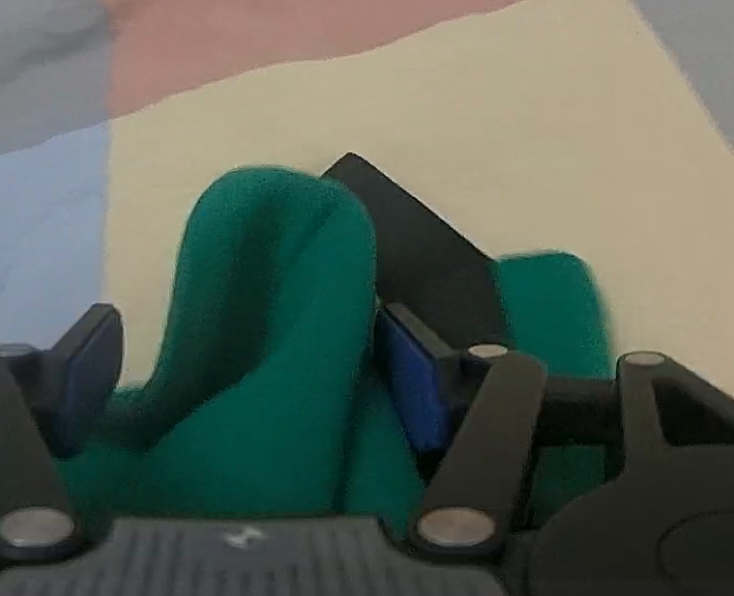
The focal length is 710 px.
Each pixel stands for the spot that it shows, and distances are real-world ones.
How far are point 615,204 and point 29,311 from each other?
0.716 feet

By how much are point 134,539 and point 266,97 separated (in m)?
0.251

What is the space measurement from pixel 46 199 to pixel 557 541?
0.284m

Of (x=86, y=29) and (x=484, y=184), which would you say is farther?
(x=86, y=29)

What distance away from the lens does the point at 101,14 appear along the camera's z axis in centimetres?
33.5

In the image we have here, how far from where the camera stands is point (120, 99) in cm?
30.9

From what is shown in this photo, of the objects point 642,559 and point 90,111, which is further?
point 90,111

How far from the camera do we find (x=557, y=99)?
250 mm

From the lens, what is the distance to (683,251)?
0.693ft

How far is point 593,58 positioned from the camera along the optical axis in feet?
0.835

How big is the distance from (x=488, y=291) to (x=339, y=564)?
12.9cm

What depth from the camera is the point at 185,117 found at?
293 mm

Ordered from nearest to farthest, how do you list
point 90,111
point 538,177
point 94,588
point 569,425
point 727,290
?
point 94,588
point 569,425
point 727,290
point 538,177
point 90,111

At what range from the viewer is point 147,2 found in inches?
13.15

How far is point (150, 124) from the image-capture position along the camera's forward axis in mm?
296

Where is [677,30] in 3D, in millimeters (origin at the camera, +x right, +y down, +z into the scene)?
(124, -96, 250)

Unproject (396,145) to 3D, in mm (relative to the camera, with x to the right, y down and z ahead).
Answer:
(11, -55, 258)

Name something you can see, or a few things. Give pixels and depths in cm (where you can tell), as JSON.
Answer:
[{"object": "green garment", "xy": [276, 285]}, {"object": "black strip", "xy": [422, 238], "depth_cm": 20.1}]
